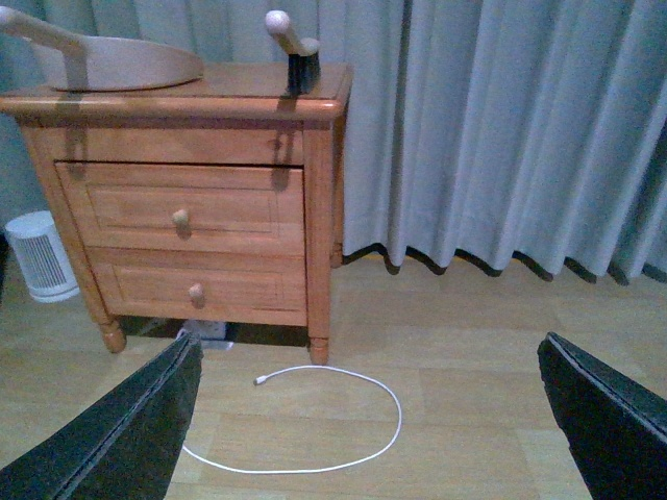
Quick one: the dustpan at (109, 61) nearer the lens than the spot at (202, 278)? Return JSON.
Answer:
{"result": true}
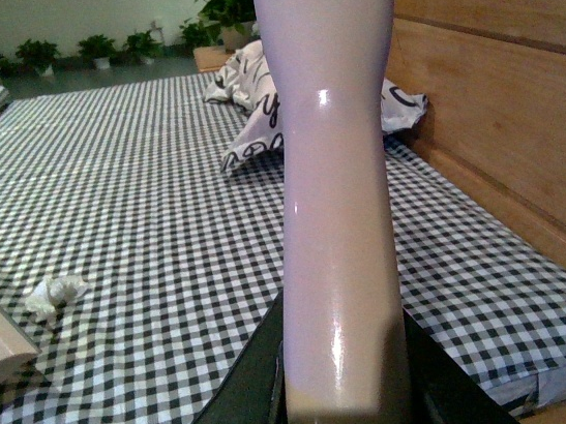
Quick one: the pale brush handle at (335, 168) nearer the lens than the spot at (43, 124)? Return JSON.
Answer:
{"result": true}
